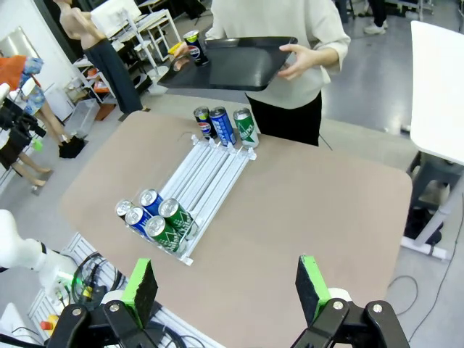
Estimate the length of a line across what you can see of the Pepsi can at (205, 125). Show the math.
Actual size ≈ 10.9 cm
Edge pixels: (200, 107), (210, 138)
Apparent size = √((210 - 200)² + (138 - 107)²) = 33 px
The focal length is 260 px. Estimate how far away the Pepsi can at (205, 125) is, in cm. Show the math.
Distance from the camera = focal length · actual size / apparent size = 260 · 10.9 / 33 = 85.9 cm
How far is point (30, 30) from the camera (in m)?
2.75
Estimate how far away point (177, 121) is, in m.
1.01
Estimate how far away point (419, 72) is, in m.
0.84
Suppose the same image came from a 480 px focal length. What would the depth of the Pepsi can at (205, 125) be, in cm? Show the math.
Distance from the camera = focal length · actual size / apparent size = 480 · 10.9 / 33 = 158.5 cm
